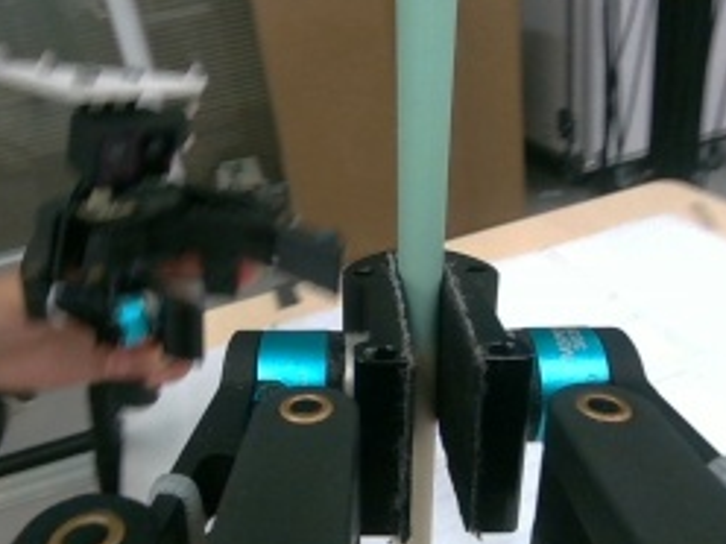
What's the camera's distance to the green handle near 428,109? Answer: 8.3 cm
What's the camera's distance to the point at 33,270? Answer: 22.8 cm
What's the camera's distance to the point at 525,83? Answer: 240.5 cm
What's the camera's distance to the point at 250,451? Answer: 6.0 cm
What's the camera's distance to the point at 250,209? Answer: 30.0 cm
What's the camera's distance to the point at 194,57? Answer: 226.8 cm
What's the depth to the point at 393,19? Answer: 179.9 cm
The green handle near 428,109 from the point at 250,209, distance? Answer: 22.5 cm
